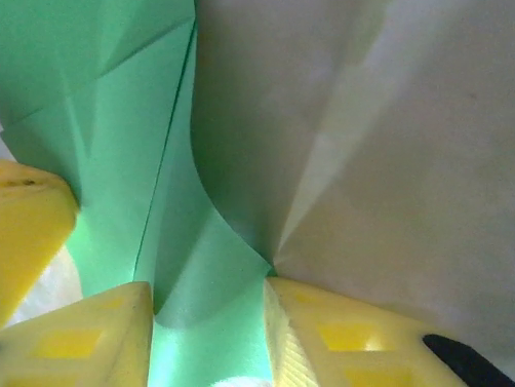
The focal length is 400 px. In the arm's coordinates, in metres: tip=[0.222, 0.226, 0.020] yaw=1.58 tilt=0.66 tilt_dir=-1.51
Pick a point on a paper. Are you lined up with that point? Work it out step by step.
Paper: at (44, 7)
Going straight down, the gripper lands at: (226, 277)
Offset right in the image ≈ -0.055 m
Offset up in the image ≈ 0.061 m
Image right, in the arm's axes = (cos(yaw), sin(yaw)) = (cos(1.58), sin(1.58)) = (-0.009, 1.000)
Image up, in the arm's axes = (-sin(yaw), cos(yaw)) = (-1.000, -0.009)
Move = offset right × image right + offset up × image up = -0.055 × (-0.009, 1.000) + 0.061 × (-1.000, -0.009) = (-0.061, -0.056) m
Goal = tip + move = (0.222, 0.226) + (-0.061, -0.056) = (0.161, 0.170) m
Length of the move = √((-0.061)² + (-0.056)²) = 0.083 m
Lined up (within 0.02 m)? 0.083 ≥ 0.02, so no
